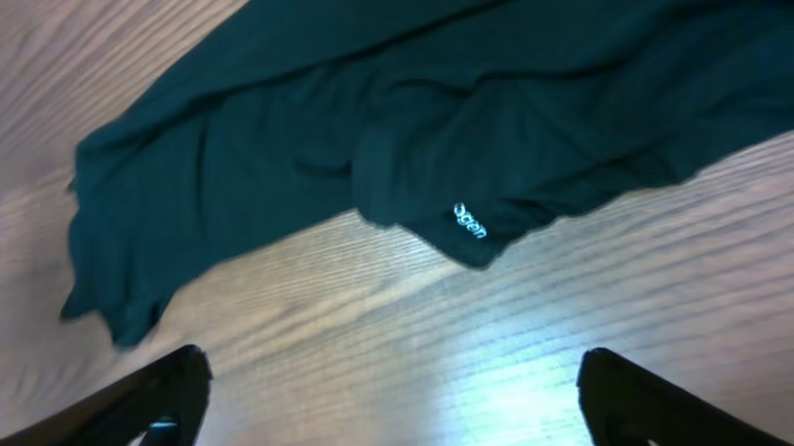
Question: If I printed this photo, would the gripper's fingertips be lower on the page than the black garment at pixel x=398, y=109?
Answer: Yes.

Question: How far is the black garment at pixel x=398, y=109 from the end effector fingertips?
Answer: That's about 6.8 inches.

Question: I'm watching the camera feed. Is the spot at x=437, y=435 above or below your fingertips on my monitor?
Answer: In the picture, the spot at x=437, y=435 is below the fingertips.

